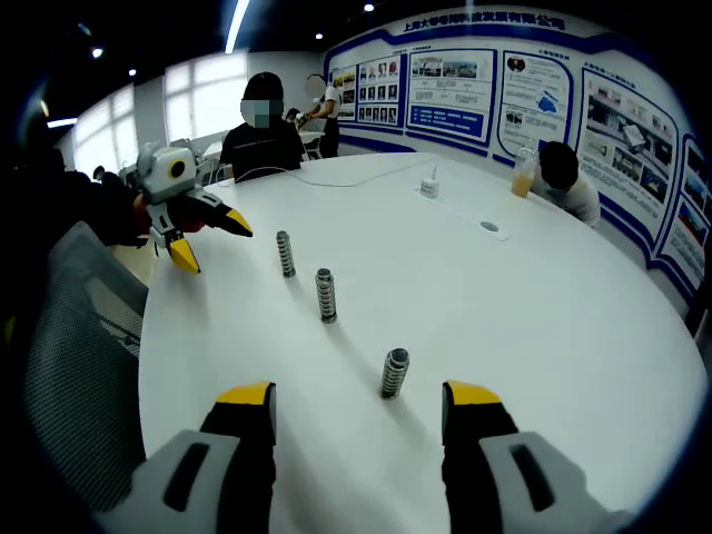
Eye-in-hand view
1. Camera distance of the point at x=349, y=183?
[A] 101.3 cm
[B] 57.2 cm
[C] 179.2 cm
[B] 57.2 cm
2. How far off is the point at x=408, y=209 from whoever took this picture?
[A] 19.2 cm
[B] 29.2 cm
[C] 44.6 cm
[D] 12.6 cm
[C] 44.6 cm
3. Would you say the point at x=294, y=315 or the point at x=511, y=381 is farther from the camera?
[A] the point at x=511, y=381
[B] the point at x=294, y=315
[B] the point at x=294, y=315
